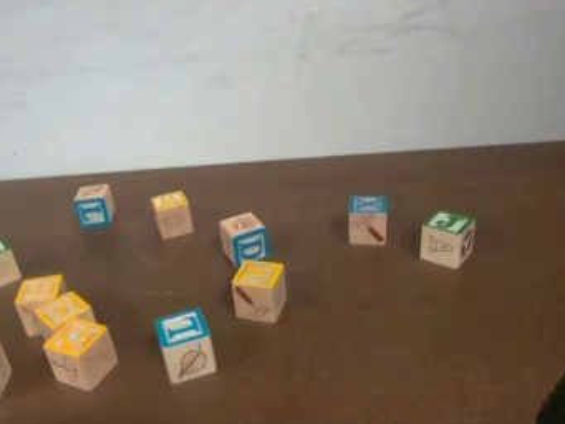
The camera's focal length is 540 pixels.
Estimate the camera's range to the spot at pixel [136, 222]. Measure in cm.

roughly 53.0 cm

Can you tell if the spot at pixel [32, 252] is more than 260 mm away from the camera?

yes

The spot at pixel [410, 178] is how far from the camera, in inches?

roughly 22.6 in

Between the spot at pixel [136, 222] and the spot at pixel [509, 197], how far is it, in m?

roughly 0.358 m

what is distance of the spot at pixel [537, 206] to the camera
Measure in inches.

roughly 19.8 in

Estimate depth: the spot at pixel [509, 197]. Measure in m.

roughly 0.522 m

